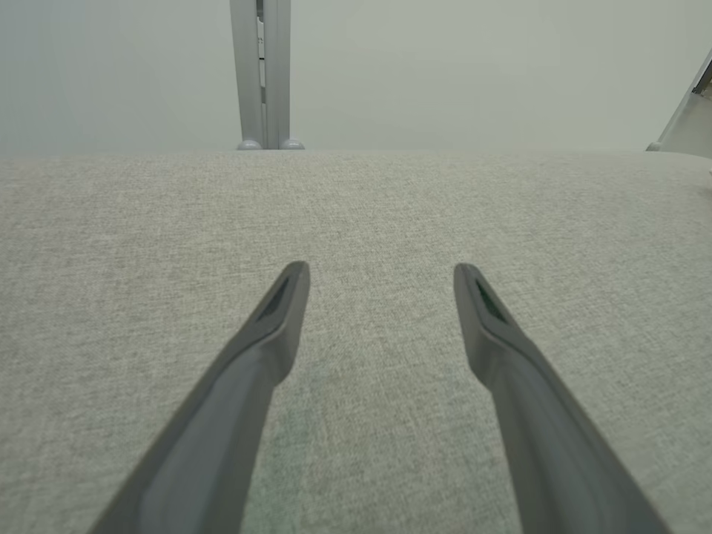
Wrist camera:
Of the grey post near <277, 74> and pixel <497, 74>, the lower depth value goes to the grey post near <277, 74>.
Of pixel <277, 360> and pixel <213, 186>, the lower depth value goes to pixel <277, 360>.
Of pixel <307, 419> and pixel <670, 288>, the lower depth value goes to pixel <307, 419>.
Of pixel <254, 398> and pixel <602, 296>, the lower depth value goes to pixel <254, 398>.
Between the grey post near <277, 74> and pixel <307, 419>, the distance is 547 millimetres.
